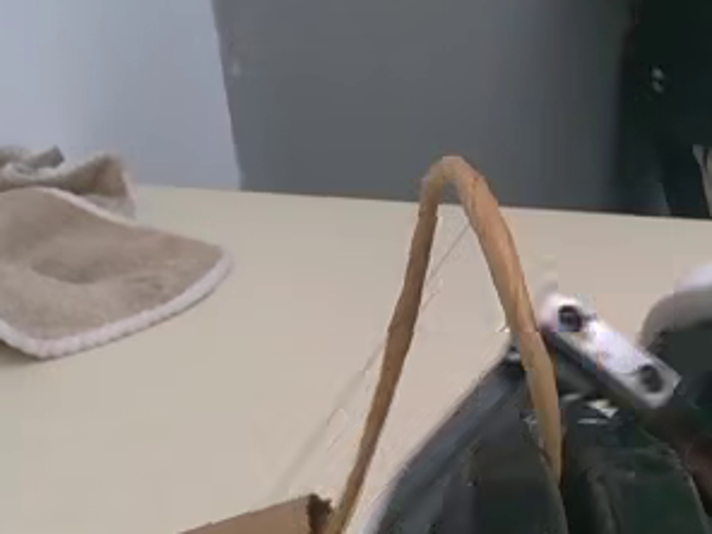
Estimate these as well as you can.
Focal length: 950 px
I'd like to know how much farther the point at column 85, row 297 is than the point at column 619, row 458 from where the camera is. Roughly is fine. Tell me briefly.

Close to 55 centimeters.

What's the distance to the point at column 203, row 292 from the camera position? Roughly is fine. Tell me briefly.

Somewhere near 64 centimeters.

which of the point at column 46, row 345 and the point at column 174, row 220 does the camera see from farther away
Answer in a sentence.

That's the point at column 174, row 220.

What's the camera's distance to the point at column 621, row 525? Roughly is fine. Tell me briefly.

7 centimeters, roughly.

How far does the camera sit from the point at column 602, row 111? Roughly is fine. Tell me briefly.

98 centimeters from the camera.

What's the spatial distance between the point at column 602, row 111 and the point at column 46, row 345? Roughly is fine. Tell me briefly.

Straight line: 63 centimeters.

